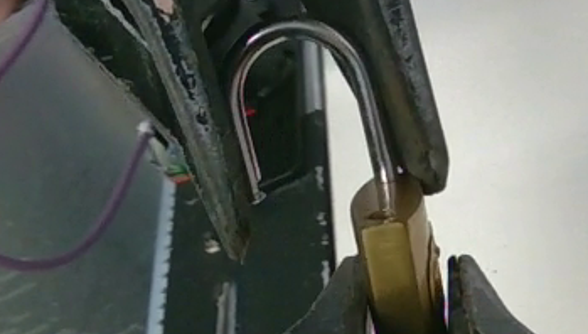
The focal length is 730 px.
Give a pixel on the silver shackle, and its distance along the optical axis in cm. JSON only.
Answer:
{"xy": [368, 100], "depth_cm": 13.3}

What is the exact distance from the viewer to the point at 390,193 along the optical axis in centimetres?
12.8

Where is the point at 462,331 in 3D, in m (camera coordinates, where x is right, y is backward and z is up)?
(0.024, -0.099, -0.023)

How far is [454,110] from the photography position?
421 millimetres

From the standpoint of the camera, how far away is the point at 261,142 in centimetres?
49.2

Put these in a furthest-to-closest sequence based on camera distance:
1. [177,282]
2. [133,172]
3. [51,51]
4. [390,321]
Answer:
[51,51] → [133,172] → [177,282] → [390,321]

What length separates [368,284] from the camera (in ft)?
0.407

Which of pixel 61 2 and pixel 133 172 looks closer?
pixel 61 2

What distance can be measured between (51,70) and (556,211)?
0.537 meters

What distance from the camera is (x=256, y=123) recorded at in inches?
19.85

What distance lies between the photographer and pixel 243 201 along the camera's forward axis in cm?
12.8

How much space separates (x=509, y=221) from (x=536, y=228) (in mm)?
16

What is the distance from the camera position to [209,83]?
0.403ft

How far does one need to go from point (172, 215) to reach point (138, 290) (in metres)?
0.055

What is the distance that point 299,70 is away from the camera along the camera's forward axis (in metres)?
0.513

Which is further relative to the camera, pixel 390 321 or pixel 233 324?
pixel 233 324

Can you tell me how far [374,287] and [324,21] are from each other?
50 mm

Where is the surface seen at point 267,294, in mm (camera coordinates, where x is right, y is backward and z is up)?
(-14, -423, -73)
